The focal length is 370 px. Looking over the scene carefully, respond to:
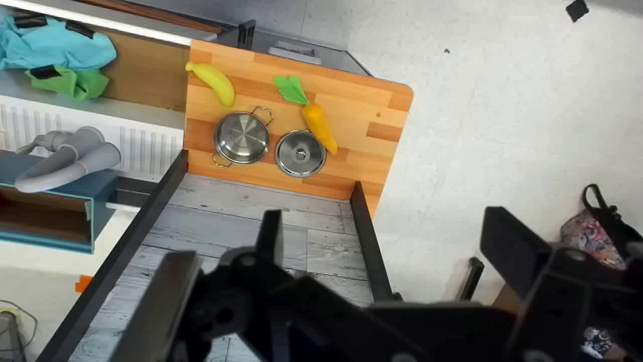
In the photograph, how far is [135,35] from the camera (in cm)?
67.6

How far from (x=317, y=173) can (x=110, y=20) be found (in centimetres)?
43.1

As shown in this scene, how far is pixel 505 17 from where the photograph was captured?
1.13 metres

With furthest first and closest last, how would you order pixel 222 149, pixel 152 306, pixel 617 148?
1. pixel 617 148
2. pixel 222 149
3. pixel 152 306

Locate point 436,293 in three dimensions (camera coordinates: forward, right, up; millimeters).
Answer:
(1595, 497, -481)

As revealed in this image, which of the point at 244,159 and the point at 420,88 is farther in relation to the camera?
the point at 420,88

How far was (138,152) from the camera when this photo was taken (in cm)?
69.0

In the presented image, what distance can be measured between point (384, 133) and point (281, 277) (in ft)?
1.99

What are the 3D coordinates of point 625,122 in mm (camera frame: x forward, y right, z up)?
(1296, 1066, 208)

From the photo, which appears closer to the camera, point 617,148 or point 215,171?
point 215,171

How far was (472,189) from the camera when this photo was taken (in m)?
1.38

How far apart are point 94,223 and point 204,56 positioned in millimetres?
321

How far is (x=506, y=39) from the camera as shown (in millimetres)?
1157

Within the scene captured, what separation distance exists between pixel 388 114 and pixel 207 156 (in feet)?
1.14

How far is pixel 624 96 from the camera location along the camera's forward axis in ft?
4.11

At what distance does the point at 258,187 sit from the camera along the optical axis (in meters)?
0.72

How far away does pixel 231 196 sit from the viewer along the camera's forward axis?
0.67 m

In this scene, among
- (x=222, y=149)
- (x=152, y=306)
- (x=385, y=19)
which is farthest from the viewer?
(x=385, y=19)

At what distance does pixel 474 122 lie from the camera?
1264 millimetres

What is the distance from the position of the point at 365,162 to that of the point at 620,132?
45.53 inches

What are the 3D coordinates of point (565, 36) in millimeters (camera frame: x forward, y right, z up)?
(1161, 766, 458)

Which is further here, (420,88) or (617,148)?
(617,148)

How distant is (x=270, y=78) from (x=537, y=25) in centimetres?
96.1
